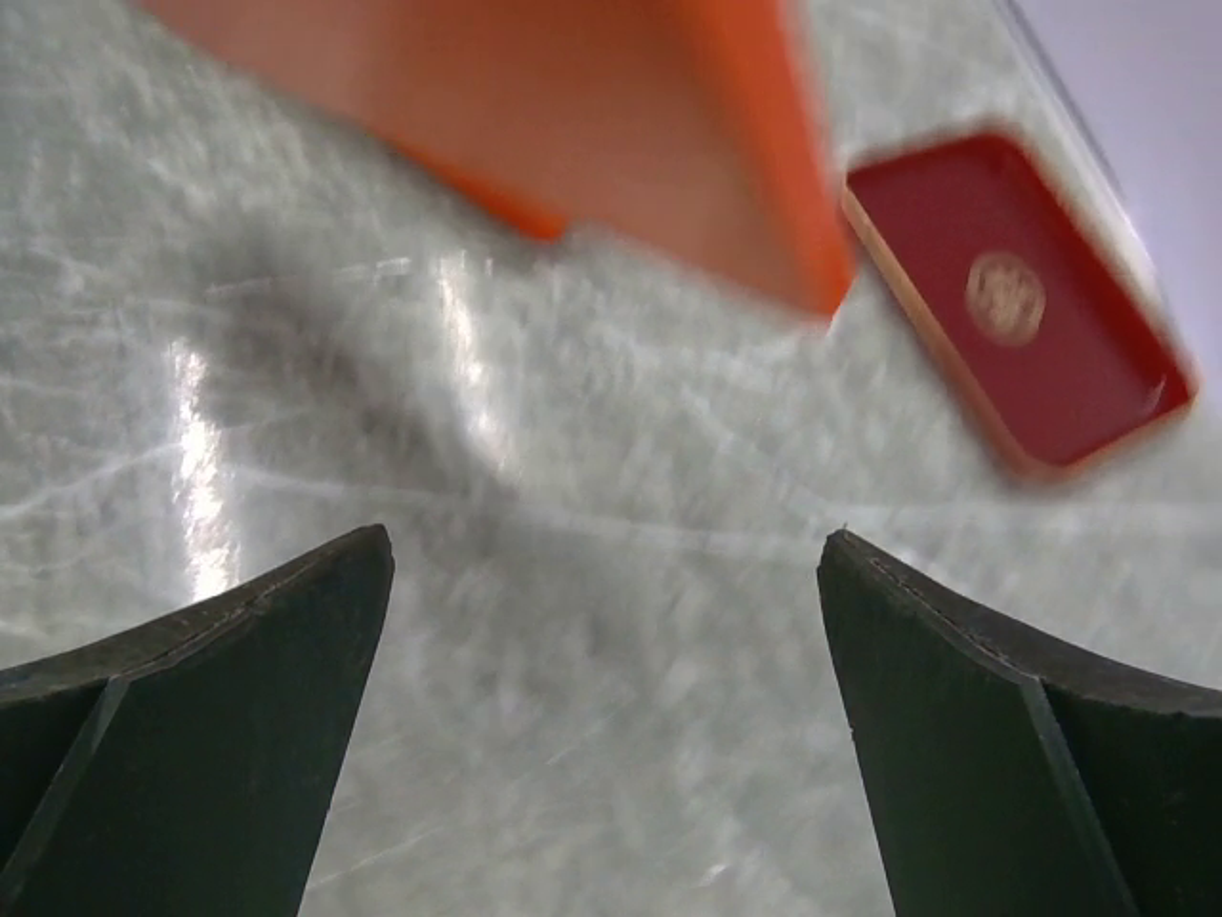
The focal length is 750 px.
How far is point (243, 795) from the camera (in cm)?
9.6
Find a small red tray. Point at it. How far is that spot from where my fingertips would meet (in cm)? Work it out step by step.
Where the fingertips would meet: at (598, 548), depth: about 14.9 cm
Small red tray: at (1062, 367), depth: about 47.8 cm
Ahead = object depth - fingertip depth = 47.8 - 14.9 = 32.9 cm
Right of the fingertips: about 28.6 cm
Down from the fingertips: about -7.4 cm
Straight-line distance = sqrt(ahead^2 + right^2 + down^2) = sqrt(32.9^2 + 28.6^2 + (-7.4)^2) = 44.2 cm
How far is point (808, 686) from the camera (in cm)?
37.6
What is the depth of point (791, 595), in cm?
39.1
